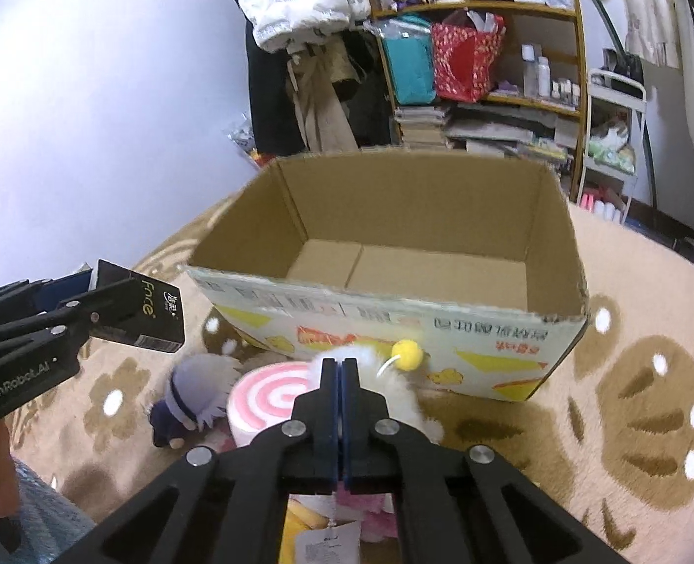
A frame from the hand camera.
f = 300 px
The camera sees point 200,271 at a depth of 180 mm.
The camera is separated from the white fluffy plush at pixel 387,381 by 140 mm.
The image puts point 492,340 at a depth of 134 mm.
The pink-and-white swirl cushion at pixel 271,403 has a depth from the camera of 165 mm.
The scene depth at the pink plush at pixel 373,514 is 129 mm.
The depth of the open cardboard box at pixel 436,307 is 128 mm.
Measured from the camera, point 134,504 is 41 mm away.
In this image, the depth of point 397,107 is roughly 957 mm.
